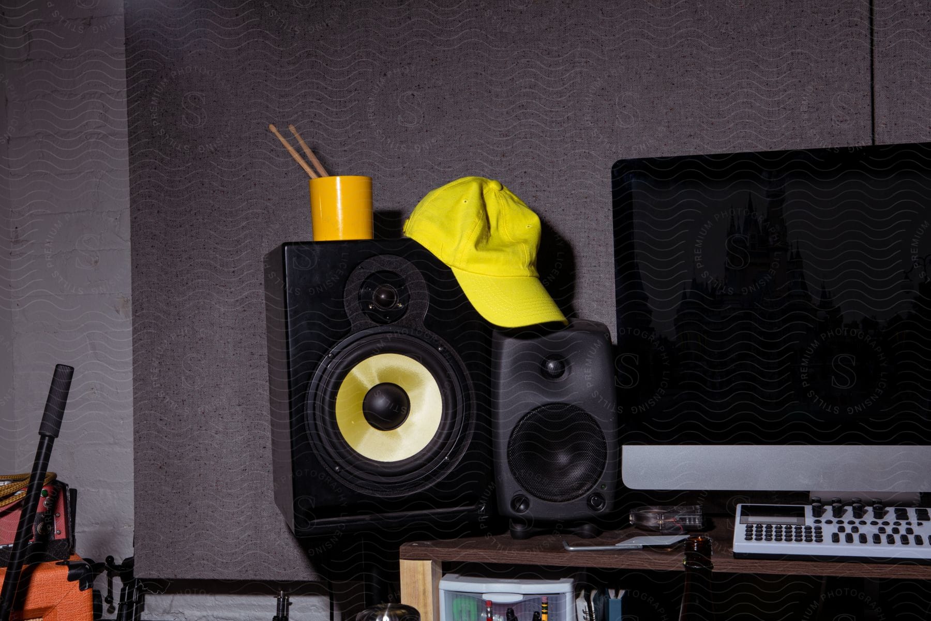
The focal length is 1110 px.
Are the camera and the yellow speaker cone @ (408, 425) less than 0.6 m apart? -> no
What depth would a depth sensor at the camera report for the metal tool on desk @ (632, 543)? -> 1.42 m
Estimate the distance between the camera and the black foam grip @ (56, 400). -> 1.54 m
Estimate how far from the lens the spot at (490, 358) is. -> 1.45 m
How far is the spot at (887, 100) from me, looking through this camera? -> 1.63 m
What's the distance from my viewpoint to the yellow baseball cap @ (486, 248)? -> 1.44 m
